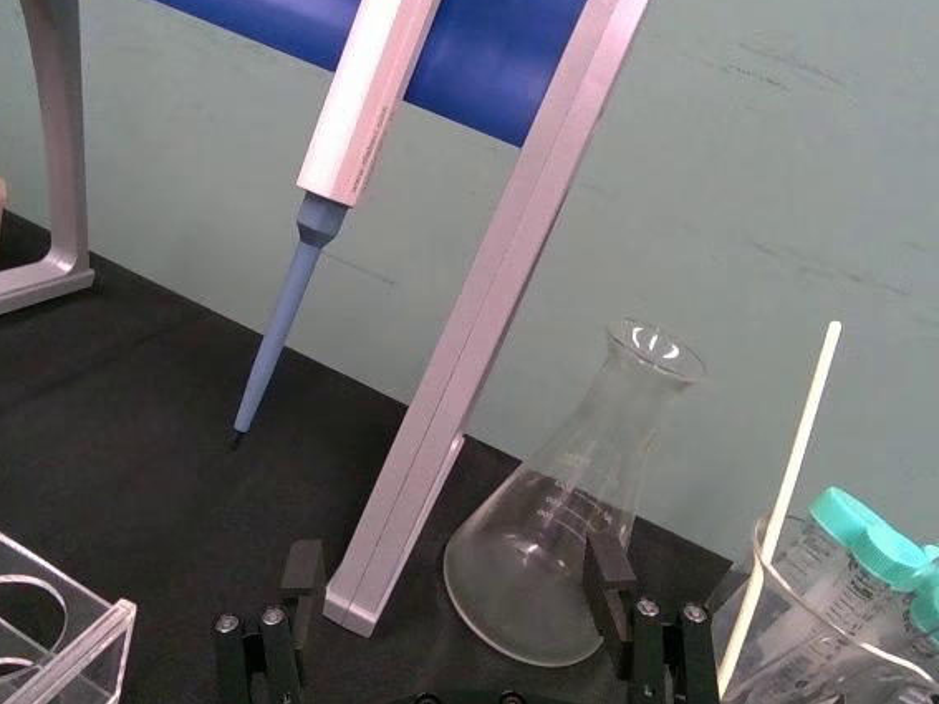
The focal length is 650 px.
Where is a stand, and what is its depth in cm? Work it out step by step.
Location: (509, 255)
Endpoints: (462, 288), (515, 311)
Apparent size = sqrt((515 - 462)^2 + (311 - 288)^2) = 58 px
Physical size ≈ 2.2 cm
Depth = focal length * physical size / apparent size = 650 * 2.2 / 58 = 24.7 cm
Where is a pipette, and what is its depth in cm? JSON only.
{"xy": [378, 73], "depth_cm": 22.6}
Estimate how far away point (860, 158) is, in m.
0.54
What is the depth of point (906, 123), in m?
0.52
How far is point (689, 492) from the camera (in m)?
0.67
